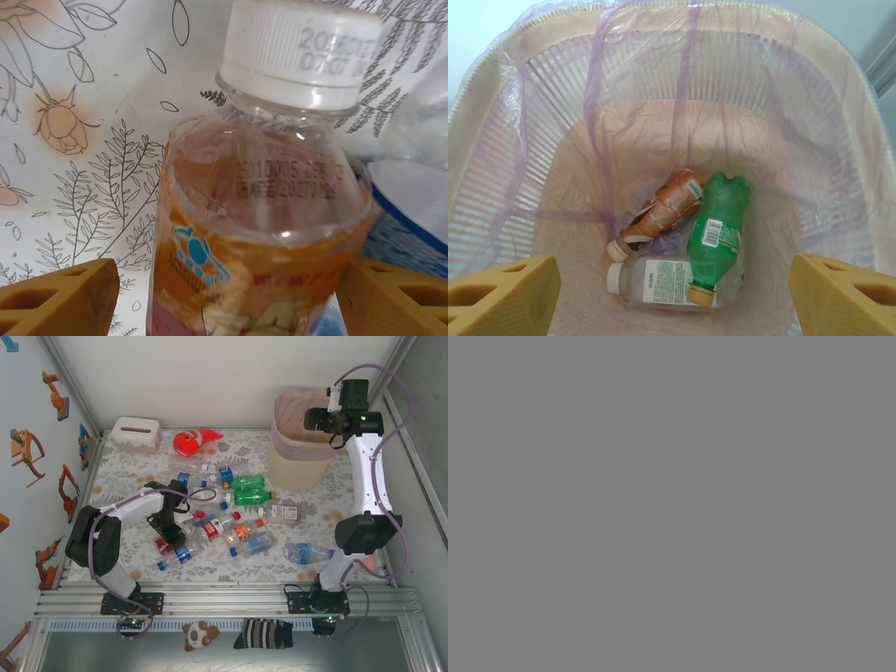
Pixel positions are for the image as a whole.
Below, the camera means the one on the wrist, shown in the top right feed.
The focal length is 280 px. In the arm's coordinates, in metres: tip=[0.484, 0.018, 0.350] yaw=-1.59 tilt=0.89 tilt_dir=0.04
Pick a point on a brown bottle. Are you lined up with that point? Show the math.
Brown bottle: at (661, 210)
Spot straight below the gripper: (689, 286)
Error right in the picture: about -0.037 m
Error up in the picture: about 0.098 m
Picture right, in the arm's axes = (cos(yaw), sin(yaw)) = (cos(-1.59), sin(-1.59)) = (-0.019, -1.000)
Picture up, in the arm's axes = (-sin(yaw), cos(yaw)) = (1.000, -0.019)
Move = error right * picture right + error up * picture up = -0.037 * (-0.019, -1.000) + 0.098 * (1.000, -0.019) = (0.099, 0.035) m
Target = tip + move = (0.484, 0.018) + (0.099, 0.035) = (0.583, 0.053) m
Length of the move = sqrt(0.099^2 + 0.035^2) = 0.105 m
Lined up (within 0.02 m)? 0.105 >= 0.02, so no
